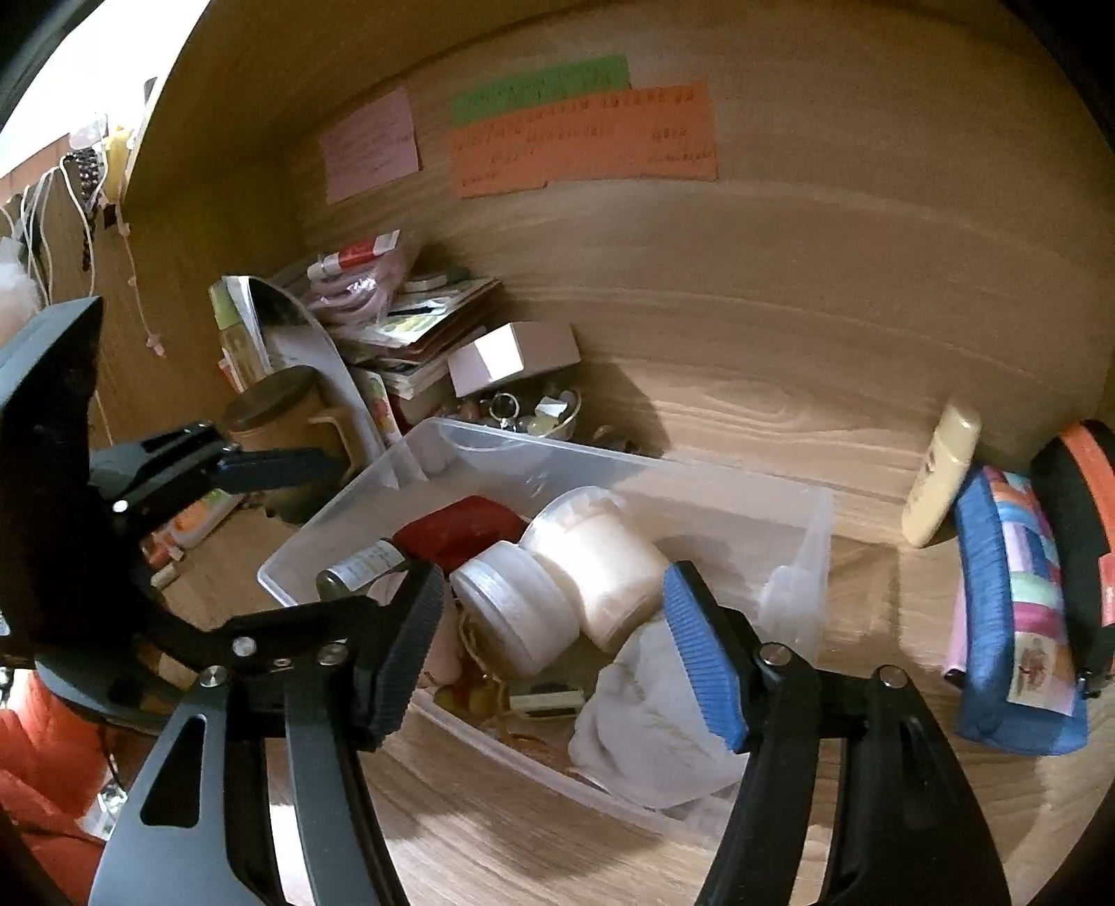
narrower than 0.04 m, the white jar at pixel (x=516, y=614)?
A) Yes
B) No
B) No
For this image, determine the depth of the white cloth at pixel (x=647, y=710).
A) 0.269 m
B) 0.065 m
C) 0.032 m
D) 0.132 m
D) 0.132 m
